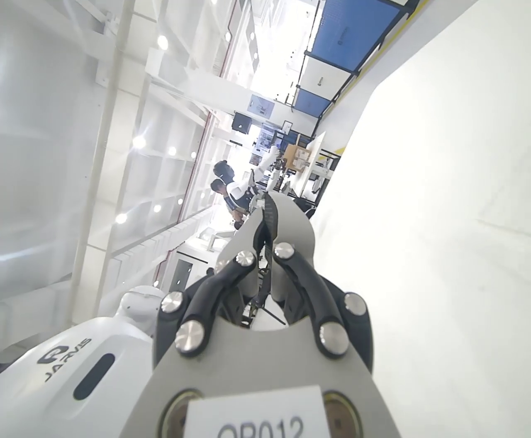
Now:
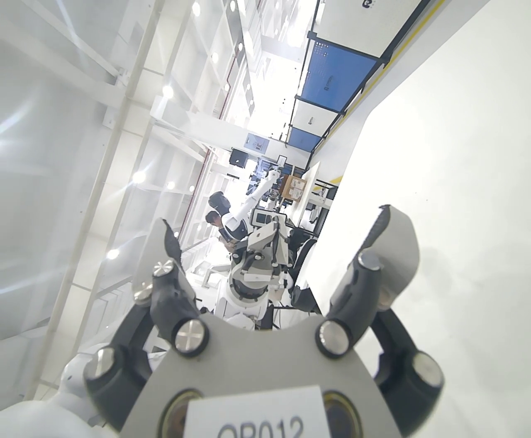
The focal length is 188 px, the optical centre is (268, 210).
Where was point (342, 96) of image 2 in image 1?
[357, 52]
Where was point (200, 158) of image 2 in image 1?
[201, 121]
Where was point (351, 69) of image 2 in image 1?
[370, 18]
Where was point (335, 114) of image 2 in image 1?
[347, 74]
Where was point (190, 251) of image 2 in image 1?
[194, 218]
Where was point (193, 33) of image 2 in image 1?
out of view
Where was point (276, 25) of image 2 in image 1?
out of view
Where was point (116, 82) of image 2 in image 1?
[105, 30]
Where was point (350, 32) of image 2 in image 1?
out of view
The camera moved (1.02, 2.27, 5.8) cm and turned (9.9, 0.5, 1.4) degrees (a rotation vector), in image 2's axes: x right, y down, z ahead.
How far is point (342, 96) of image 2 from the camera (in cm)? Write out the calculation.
Same point in image 1: (357, 52)
Lens distortion: small
Corrected for the turn = (357, 52) rotated by (-9.9, -0.5, -1.4) degrees = (342, 100)
Disparity in y = 100 − 96 = 4 px, too small to triangulate
Estimated depth ≈ 310.9 cm
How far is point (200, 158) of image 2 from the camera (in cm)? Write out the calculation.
Same point in image 1: (201, 121)
Lens distortion: small
Corrected for the turn = (201, 121) rotated by (-9.9, -0.5, -1.4) degrees = (202, 159)
Disparity in x = 202 − 200 = 2 px, too small to triangulate
Estimated depth ≈ 553.6 cm
